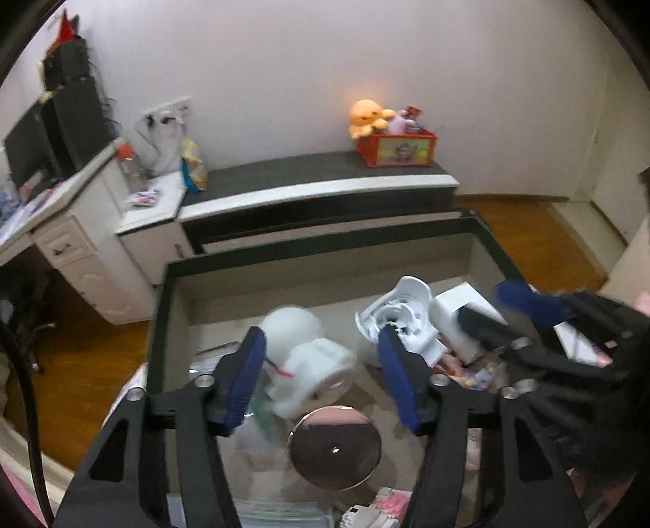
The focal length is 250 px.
Prompt: What's the straight distance from point x=230, y=129 over to point x=330, y=132? Give it in metres.
Response: About 0.447 m

Prompt: Find the distance between point x=321, y=135 and point x=381, y=423. Give it in metres.
Response: About 1.139 m

Prompt: For this image, determine the depth of point x=274, y=60. Give it in metres.
Response: About 0.730 m

Prompt: I want to know how far point x=333, y=268 is from point x=473, y=140. Give it in metres.
Response: About 1.510 m

Prompt: Camera distance of point x=473, y=140? Give it in metres.
Response: About 1.138 m

